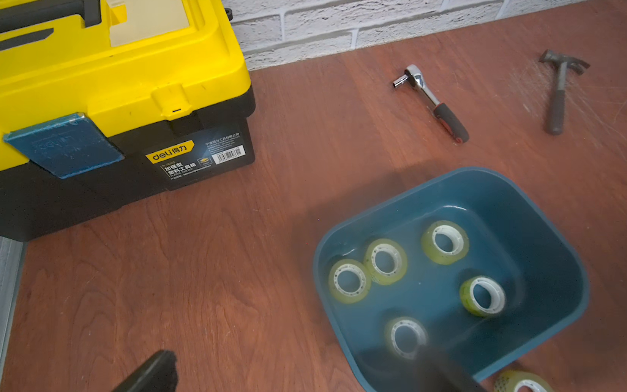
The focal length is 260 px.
The box near (x=555, y=276) and point (x=312, y=159) sit about 30.5 centimetres from each other.
The box near (x=555, y=276) sits 27.4 centimetres from the camera.
Looking through the camera, point (x=312, y=159) is about 39.1 centimetres away.
Out of point (x=17, y=151) and point (x=438, y=153), the one further from the camera is point (x=438, y=153).
Point (x=223, y=262) has a depth from the camera of 31.8 centimetres.
From the camera's viewpoint, the farther of point (x=244, y=90) and point (x=273, y=93) is point (x=273, y=93).
Point (x=491, y=132) appears at a camera distance of 41.8 centimetres.
